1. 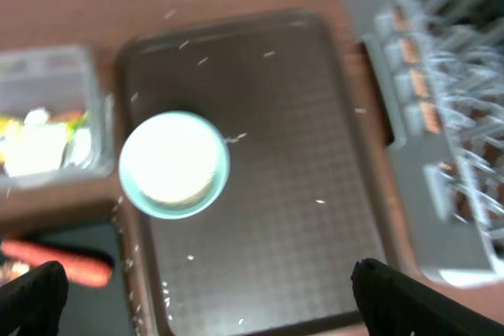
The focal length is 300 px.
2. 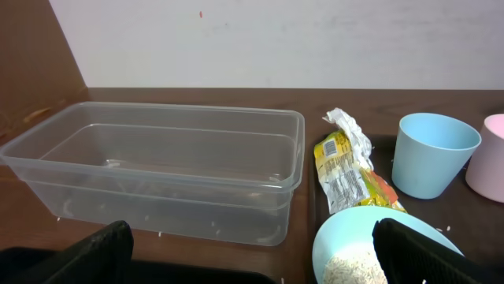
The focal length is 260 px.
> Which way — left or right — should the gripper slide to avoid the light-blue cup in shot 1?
right
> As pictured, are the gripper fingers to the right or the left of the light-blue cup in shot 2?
left
